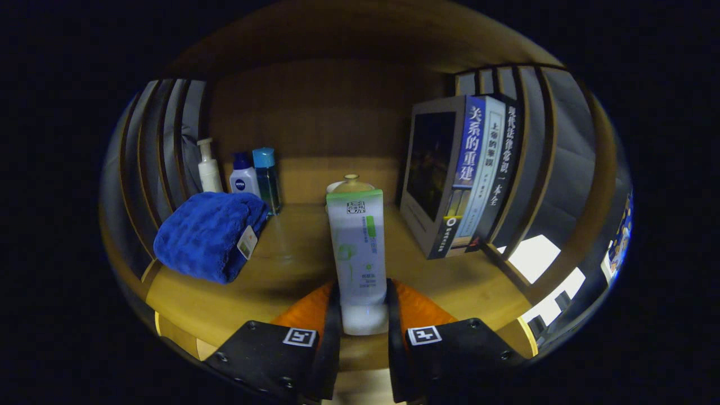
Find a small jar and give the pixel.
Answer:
[351, 183]

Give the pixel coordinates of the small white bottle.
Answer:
(243, 181)

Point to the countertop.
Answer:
(281, 270)

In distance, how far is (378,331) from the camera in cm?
9.9

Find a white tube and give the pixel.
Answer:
(358, 253)
